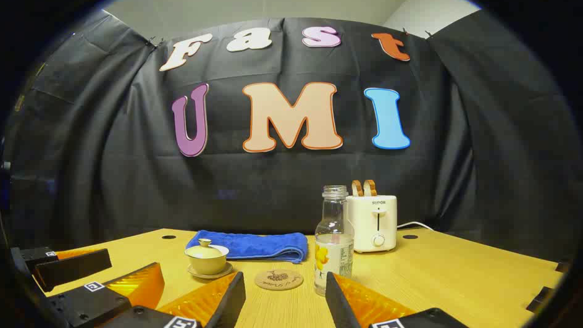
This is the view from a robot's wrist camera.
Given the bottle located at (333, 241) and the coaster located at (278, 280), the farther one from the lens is the coaster.
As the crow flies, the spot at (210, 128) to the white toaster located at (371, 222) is 71 centimetres.
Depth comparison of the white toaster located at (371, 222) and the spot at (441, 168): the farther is the spot at (441, 168).
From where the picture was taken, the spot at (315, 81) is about 78 centimetres away.
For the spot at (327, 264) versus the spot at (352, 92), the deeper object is the spot at (352, 92).
